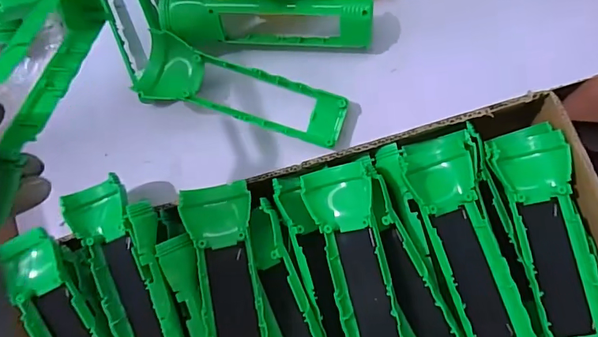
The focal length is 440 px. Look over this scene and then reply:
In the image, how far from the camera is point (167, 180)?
1.271 feet

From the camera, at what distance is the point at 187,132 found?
37.8 centimetres

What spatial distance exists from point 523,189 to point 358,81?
147mm

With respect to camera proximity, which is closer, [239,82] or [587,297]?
[587,297]

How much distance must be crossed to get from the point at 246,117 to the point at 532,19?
0.232 metres

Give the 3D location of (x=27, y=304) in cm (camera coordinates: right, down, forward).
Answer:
(-20.1, 9.9, 34.3)

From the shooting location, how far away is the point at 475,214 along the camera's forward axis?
314 mm

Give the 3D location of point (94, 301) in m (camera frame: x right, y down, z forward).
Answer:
(-0.158, 0.101, 0.357)

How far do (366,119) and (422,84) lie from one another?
0.171 feet

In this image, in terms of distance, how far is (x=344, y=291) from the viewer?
329 millimetres

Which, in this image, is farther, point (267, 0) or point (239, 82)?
point (239, 82)

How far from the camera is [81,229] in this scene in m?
0.352

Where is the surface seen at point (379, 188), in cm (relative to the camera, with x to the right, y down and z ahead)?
(5.7, 1.3, 31.4)

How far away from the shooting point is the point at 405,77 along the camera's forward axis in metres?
0.340

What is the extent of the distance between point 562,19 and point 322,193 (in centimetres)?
22.3

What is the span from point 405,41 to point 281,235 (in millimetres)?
180

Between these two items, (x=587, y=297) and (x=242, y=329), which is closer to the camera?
(x=587, y=297)

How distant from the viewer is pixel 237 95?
0.367m

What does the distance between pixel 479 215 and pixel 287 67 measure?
0.610 ft

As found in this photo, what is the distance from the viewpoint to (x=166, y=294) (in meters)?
0.335

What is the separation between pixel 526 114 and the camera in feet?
1.178
